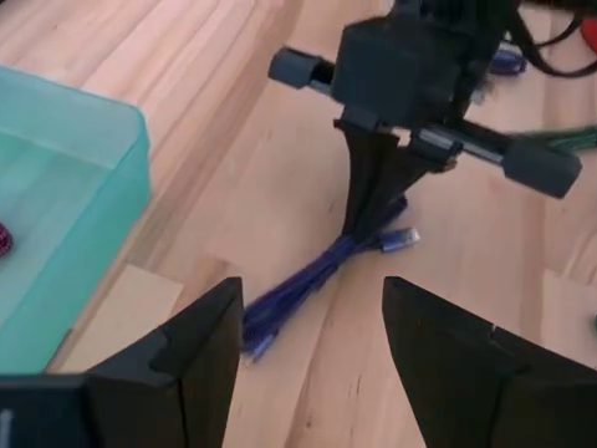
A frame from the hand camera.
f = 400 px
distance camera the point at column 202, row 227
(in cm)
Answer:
28.5
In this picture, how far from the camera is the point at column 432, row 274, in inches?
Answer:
11.4
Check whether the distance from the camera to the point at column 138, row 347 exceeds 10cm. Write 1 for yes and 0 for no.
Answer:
0
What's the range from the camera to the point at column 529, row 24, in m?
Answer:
0.461
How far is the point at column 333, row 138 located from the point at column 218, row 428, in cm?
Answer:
28.8
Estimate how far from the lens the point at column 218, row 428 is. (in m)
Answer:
0.080
